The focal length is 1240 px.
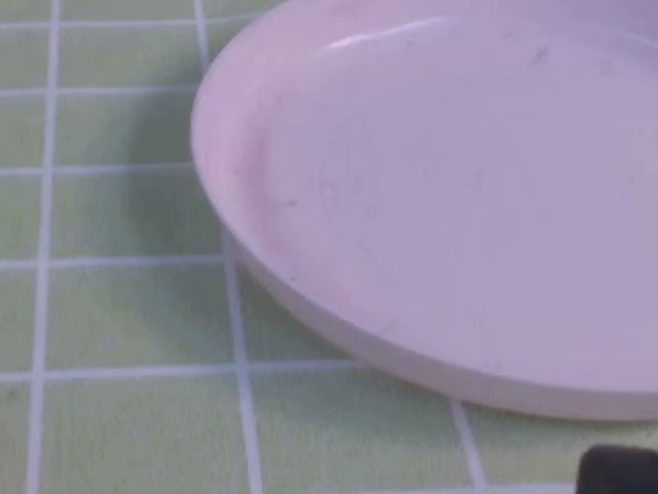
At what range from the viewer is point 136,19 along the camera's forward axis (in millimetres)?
411

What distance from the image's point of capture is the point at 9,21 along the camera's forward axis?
0.405 m

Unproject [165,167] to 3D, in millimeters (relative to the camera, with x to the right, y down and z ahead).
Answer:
(-46, -23, 351)

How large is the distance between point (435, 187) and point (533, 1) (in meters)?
0.094

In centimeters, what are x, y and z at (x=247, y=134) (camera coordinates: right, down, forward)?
(-2.3, -3.2, 35.5)

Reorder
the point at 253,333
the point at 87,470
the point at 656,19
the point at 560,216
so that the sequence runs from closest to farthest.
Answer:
the point at 87,470 < the point at 253,333 < the point at 560,216 < the point at 656,19

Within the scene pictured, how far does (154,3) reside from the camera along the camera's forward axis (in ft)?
1.378

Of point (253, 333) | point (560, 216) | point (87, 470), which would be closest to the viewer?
point (87, 470)

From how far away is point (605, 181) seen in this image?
14.06 inches

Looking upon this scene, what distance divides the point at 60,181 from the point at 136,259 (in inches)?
1.56

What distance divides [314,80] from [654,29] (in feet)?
0.355

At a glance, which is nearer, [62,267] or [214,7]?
[62,267]

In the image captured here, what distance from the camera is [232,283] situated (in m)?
0.316

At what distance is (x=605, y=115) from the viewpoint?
0.382m

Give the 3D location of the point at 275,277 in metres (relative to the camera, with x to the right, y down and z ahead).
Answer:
(-0.013, 0.007, 0.294)

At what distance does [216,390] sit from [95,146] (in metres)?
0.102

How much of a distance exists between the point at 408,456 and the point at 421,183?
0.097 metres

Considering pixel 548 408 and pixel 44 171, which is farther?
pixel 44 171

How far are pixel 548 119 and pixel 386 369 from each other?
12.4cm

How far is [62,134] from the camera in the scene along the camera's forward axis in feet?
1.180

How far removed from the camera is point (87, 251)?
1.055ft

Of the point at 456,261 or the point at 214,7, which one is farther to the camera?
the point at 214,7

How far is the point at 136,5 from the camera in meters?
0.419
